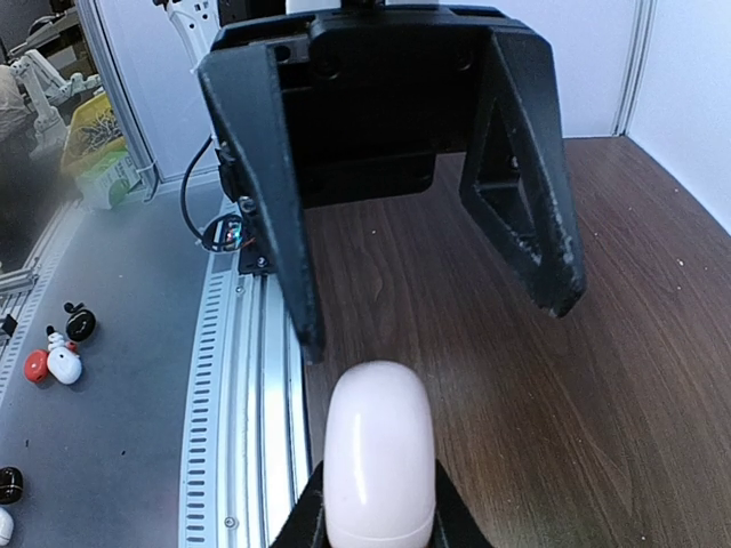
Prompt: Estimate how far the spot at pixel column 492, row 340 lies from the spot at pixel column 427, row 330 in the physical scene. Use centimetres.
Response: 7.0 centimetres

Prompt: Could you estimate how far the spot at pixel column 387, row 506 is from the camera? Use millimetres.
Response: 53 millimetres

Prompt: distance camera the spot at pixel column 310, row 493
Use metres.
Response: 0.081 metres

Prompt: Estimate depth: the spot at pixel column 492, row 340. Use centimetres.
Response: 38.9 centimetres

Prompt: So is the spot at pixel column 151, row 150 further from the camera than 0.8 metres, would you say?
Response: no

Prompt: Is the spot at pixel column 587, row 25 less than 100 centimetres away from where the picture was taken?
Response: yes

